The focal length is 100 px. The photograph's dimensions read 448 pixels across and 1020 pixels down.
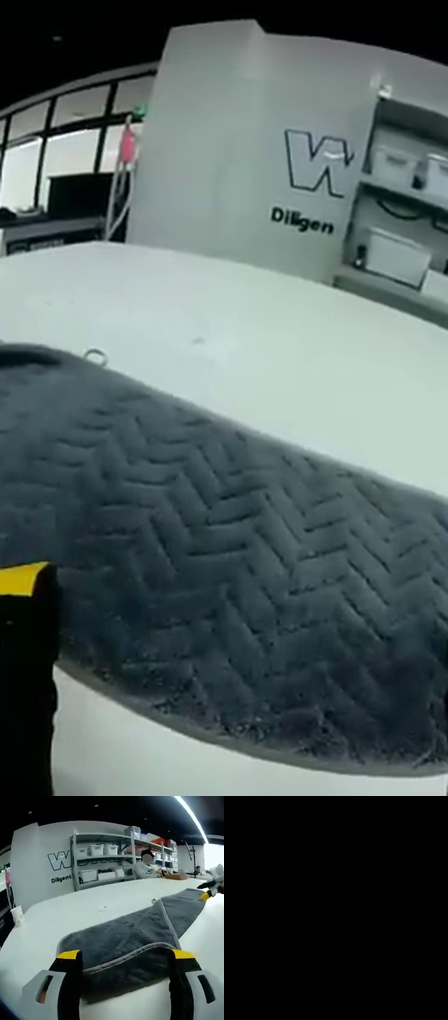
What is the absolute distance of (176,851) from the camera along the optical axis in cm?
373.2

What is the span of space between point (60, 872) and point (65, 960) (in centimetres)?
256.6

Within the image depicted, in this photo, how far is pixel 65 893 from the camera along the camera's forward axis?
235.2 cm

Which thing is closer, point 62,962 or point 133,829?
point 62,962

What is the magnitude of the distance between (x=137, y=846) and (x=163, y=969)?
379.7cm

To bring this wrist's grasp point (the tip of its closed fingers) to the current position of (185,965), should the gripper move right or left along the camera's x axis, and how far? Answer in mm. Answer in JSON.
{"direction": "right", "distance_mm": 52}

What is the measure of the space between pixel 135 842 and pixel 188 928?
10.719ft

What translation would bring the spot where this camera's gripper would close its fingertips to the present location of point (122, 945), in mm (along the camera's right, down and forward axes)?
(4, 17, 45)

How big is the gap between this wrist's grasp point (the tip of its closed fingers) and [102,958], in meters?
0.051

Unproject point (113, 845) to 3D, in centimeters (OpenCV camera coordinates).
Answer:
(-0.4, -144.9, 198.6)

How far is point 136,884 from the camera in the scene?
2.800ft

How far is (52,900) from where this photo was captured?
70.2 centimetres

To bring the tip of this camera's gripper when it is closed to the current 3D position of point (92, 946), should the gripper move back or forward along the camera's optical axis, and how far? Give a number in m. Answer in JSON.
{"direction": "forward", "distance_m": 0.063}

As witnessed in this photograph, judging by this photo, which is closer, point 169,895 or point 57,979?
point 57,979

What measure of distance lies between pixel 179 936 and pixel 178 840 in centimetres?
611.8

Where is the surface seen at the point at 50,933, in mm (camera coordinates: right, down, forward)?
(-191, 78, 255)

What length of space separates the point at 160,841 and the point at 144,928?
17.277 ft

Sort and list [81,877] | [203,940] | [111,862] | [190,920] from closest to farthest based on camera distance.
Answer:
[203,940], [190,920], [81,877], [111,862]

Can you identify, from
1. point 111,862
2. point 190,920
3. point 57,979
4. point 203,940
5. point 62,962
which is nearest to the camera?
point 57,979

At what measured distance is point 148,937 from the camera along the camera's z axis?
0.560 ft

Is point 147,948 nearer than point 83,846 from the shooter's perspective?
Yes

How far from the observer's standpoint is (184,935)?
17.4cm

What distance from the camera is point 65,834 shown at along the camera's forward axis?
1831 millimetres

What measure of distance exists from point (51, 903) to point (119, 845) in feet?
9.526

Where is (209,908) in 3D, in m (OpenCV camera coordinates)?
(0.391, 0.001, 0.255)

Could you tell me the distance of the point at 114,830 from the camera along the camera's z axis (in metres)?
2.447

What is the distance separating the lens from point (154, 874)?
4.894 ft
